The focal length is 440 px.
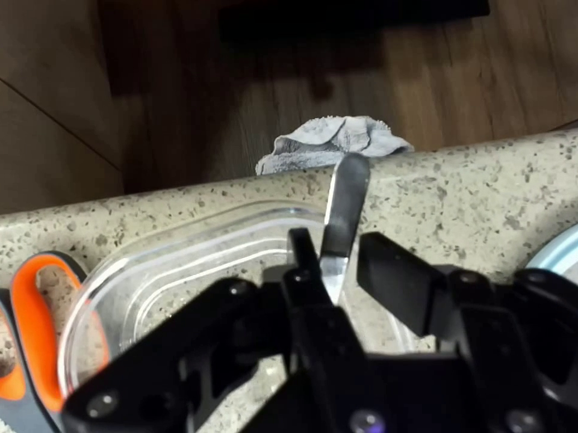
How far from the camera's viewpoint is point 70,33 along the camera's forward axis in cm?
72.4

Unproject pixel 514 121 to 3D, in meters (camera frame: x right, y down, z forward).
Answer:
(0.585, -0.247, 1.193)

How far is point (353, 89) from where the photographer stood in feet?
3.75

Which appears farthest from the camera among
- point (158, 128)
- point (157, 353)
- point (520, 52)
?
point (520, 52)

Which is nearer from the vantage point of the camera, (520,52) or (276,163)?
(276,163)

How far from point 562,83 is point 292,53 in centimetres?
71.9

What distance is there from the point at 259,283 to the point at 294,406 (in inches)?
5.49

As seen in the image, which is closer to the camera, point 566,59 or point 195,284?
point 195,284

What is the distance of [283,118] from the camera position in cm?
110.9

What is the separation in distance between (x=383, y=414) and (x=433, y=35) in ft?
4.18

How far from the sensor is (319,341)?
9.3 centimetres

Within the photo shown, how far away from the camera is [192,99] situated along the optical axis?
107.6 centimetres

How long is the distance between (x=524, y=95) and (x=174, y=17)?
92.6cm

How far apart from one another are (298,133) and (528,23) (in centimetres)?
116.2

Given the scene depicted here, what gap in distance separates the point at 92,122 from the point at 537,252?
0.75 meters

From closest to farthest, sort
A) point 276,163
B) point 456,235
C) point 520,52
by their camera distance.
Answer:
point 456,235 < point 276,163 < point 520,52

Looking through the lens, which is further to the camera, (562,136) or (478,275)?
(562,136)

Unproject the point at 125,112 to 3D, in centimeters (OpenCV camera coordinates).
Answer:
(-39.5, -25.3, 104.5)

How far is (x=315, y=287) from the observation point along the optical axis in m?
0.12

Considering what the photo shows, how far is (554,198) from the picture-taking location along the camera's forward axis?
9.75 inches

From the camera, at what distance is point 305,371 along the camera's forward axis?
90 millimetres

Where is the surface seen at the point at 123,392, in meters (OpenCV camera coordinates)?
(-0.032, 0.034, 0.082)

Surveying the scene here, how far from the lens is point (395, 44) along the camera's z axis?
1.17 meters
